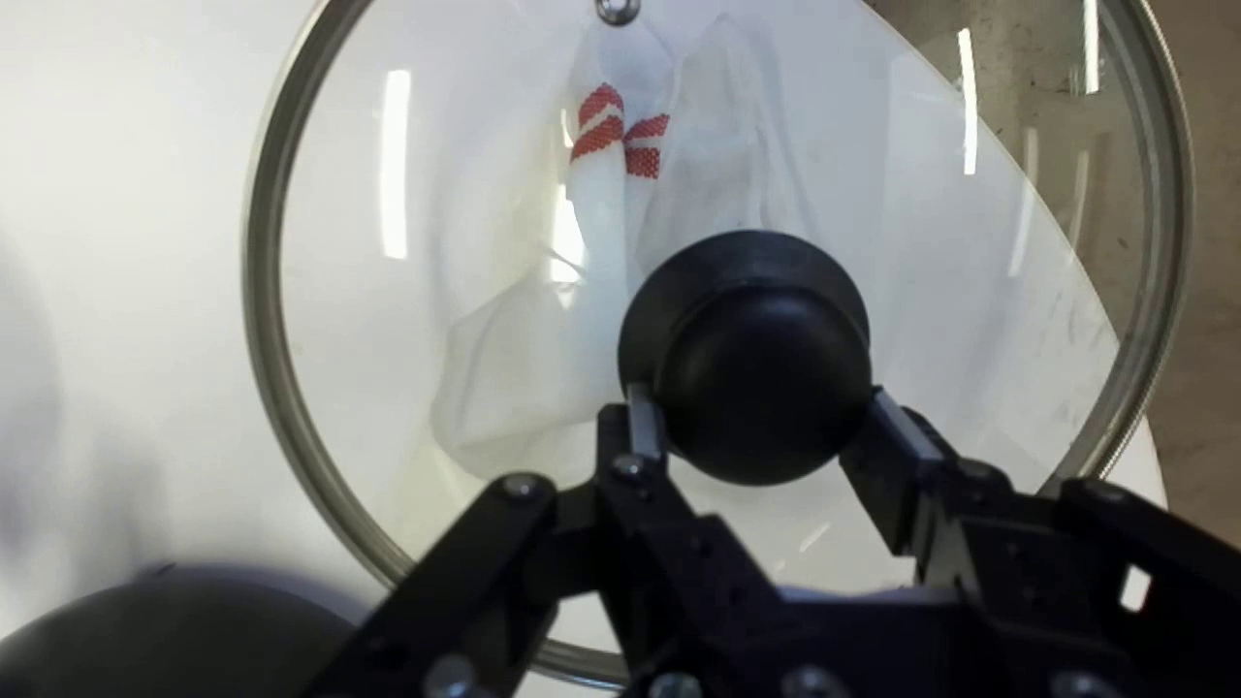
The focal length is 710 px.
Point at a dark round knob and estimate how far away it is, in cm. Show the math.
Pixel: (743, 331)
Edge pixels: (678, 253), (832, 457)
Apparent size = √((832 − 678)² + (457 − 253)²) = 256 px
True size ≈ 5.8 cm
Depth = focal length × true size / apparent size = 710 × 5.8 / 256 = 16.1 cm
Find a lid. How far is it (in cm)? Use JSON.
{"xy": [515, 146], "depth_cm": 30.1}
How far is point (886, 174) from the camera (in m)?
0.307
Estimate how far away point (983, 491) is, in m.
0.121
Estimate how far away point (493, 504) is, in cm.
11.4
